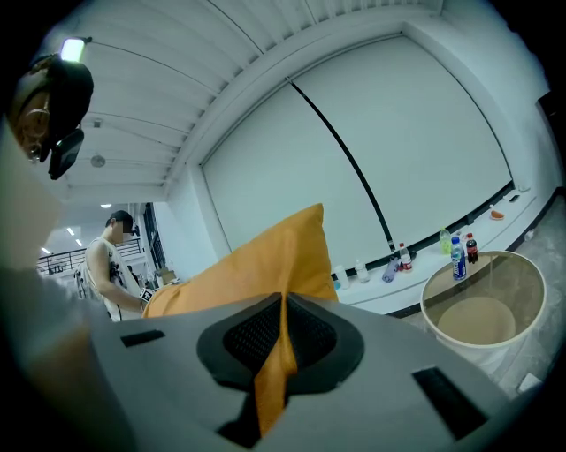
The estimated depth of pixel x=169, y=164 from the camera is 1.7 m.
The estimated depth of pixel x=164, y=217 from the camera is 2.4 m.
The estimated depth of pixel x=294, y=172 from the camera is 1.2 m.
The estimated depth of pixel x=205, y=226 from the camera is 1.6 m.
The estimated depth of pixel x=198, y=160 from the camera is 1.7 m.
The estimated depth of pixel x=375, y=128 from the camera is 0.8 m.
